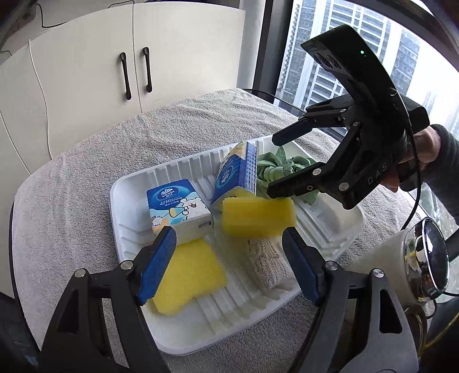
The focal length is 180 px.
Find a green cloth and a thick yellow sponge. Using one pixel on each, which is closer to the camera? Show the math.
Green cloth: pixel (273, 167), depth ≈ 20.4 cm
Thick yellow sponge: pixel (246, 217), depth ≈ 15.1 cm
Depths: 15.1 < 20.4
Closer: thick yellow sponge
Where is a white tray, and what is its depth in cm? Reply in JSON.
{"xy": [209, 319], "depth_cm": 12.4}
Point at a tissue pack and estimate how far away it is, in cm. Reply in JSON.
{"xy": [175, 205], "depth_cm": 15.4}
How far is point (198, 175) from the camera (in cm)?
23.3
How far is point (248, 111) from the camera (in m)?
0.39
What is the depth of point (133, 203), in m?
0.19
